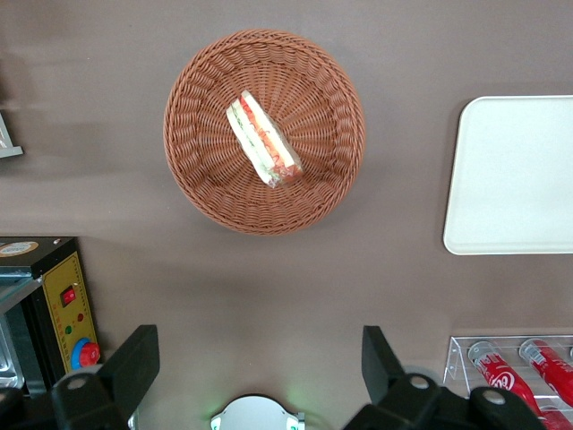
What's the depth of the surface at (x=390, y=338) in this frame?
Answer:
683mm
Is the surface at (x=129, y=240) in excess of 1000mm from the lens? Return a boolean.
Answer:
False
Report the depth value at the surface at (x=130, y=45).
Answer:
515mm
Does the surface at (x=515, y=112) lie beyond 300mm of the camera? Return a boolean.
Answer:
True
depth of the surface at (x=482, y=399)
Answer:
94mm
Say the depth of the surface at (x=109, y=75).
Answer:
529mm
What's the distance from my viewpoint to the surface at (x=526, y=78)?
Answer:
528mm
